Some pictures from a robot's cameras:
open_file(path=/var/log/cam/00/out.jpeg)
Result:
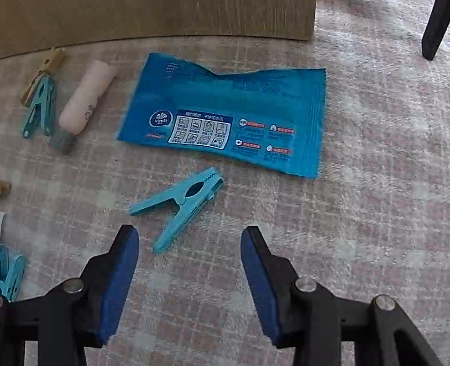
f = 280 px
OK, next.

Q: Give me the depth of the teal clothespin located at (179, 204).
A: 14.6 cm
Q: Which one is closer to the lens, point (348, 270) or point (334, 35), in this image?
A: Point (348, 270)
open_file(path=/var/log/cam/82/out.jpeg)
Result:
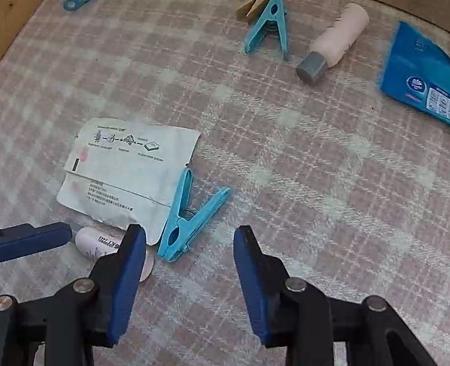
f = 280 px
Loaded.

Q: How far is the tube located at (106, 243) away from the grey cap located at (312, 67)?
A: 16.3 cm
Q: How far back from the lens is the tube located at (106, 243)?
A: 15.8 cm
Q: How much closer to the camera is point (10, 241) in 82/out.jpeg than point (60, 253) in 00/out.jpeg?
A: 4.3 cm
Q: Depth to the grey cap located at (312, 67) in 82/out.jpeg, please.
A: 15.3 cm
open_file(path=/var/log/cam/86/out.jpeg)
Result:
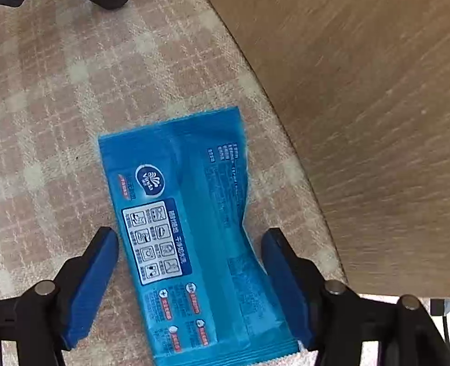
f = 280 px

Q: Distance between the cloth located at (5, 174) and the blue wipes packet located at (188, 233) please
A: 10.2 cm
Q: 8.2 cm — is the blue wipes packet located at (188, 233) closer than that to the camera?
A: No
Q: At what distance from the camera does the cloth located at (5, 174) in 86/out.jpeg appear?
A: 11.5 cm
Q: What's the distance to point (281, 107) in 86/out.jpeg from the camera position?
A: 12.9 cm
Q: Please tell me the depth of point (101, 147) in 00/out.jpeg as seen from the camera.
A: 17.4 cm
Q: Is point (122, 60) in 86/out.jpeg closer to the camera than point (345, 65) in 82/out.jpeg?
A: Yes
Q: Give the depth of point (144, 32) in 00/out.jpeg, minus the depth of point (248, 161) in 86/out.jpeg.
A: 5.1 cm
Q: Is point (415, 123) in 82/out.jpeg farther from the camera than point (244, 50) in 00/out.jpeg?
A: No
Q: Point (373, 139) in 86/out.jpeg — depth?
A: 8.9 cm
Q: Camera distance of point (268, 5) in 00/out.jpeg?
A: 14.8 cm
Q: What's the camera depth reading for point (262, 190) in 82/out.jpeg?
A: 16.1 cm
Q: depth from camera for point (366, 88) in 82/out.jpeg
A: 15.6 cm
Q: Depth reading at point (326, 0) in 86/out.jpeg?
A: 7.9 cm
